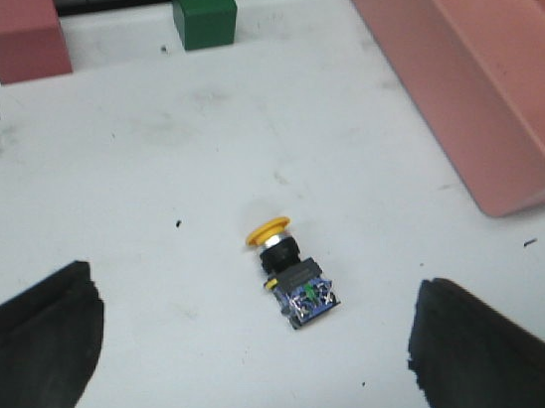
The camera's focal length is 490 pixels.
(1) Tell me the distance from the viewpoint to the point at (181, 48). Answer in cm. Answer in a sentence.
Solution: The point at (181, 48) appears at a camera distance of 45.8 centimeters.
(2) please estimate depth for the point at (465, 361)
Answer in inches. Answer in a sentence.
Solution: The distance from the camera to the point at (465, 361) is 3.6 inches.
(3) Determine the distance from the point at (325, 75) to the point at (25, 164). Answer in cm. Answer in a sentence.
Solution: The distance separating the point at (325, 75) and the point at (25, 164) is roughly 27.4 centimeters.
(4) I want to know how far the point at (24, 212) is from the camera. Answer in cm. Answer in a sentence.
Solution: The point at (24, 212) appears at a camera distance of 36.4 centimeters.
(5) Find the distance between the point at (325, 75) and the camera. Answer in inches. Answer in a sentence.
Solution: The camera sees the point at (325, 75) at a depth of 18.4 inches.
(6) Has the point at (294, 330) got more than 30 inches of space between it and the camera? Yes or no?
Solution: No
